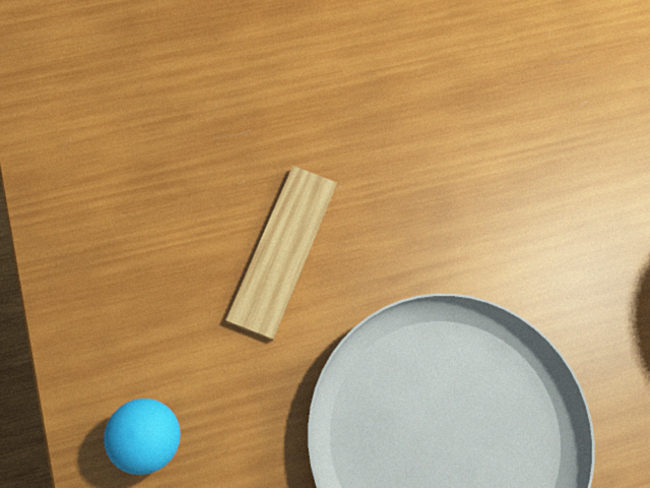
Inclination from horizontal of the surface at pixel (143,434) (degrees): 11°
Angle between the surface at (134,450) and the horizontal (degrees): 26°
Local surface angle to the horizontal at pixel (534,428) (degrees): 0°
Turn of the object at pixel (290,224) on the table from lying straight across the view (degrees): 69°
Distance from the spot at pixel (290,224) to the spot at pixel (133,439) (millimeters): 168 mm
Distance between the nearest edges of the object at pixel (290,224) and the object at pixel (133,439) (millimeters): 64 mm
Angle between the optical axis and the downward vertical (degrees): 18°
